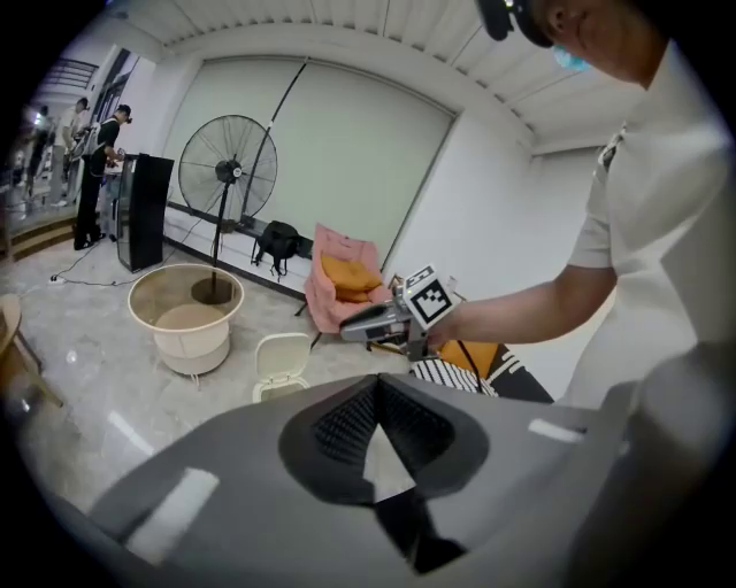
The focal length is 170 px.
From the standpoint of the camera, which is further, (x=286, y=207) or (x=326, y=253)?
(x=286, y=207)

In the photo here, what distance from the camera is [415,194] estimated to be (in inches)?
67.77

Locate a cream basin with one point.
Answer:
[184, 316]

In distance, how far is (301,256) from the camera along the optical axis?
187.4cm

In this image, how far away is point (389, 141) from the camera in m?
1.484

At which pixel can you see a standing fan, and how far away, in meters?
(225, 175), 0.881 meters

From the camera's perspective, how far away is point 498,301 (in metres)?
0.263

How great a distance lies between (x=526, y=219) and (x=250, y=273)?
3191mm

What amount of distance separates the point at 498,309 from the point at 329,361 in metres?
1.276

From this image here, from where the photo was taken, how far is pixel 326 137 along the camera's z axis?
141.6 cm

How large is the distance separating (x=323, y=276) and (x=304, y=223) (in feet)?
3.097

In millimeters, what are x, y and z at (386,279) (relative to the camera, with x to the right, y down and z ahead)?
(169, -127, 1771)

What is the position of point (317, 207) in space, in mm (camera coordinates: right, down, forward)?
(-558, -903, 1693)

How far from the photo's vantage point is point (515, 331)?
0.240 metres

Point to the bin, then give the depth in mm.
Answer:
[280,364], 559 mm

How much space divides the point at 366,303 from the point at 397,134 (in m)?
1.802

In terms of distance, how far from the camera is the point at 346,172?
5.198 ft

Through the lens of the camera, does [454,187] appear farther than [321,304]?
Yes

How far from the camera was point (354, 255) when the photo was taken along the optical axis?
165.8 centimetres

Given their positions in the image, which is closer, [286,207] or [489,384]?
[489,384]
